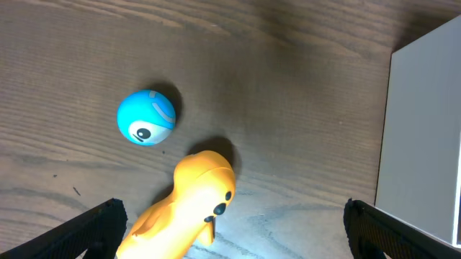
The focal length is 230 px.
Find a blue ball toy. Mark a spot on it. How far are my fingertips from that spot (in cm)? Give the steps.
Where the fingertips would meet: pixel (230, 212), depth ≈ 9.5 cm
Blue ball toy: pixel (146, 114), depth ≈ 22.5 cm
Forward = object depth - fingertip depth = 22.5 - 9.5 = 13.0 cm
Right of the fingertips ≈ -8.2 cm
Down from the fingertips ≈ -4.8 cm
Distance = sqrt(forward^2 + right^2 + down^2) = sqrt(13.0^2 + (-8.2)^2 + (-4.8)^2) = 16.1 cm
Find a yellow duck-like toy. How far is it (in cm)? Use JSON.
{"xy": [175, 222], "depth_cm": 21.2}
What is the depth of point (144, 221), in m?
0.21
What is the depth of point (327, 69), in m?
0.28
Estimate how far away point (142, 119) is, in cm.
22.4
